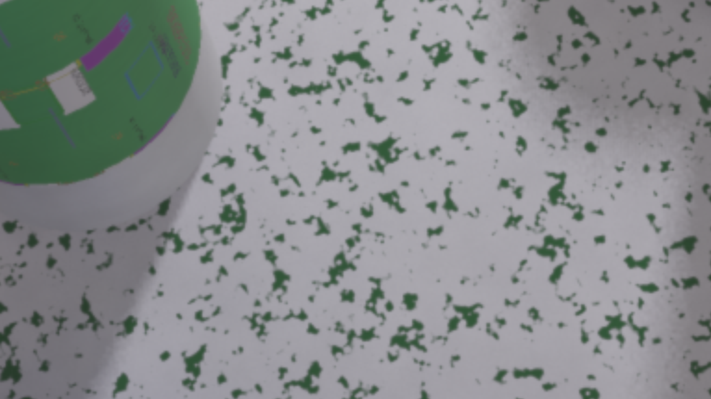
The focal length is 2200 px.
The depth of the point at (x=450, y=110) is 57.4 cm.
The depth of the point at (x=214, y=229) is 57.0 cm.
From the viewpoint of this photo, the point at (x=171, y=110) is 53.3 cm away.
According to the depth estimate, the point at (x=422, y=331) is 55.8 cm from the camera.
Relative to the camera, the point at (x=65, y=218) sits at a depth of 56.1 cm.
